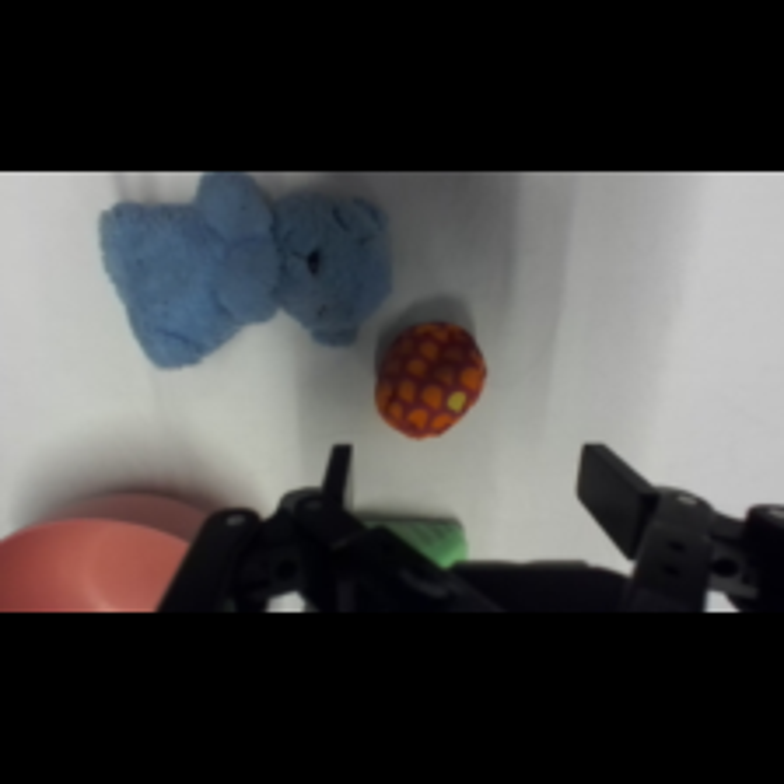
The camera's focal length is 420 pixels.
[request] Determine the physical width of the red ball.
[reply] Approx. 2.2 inches
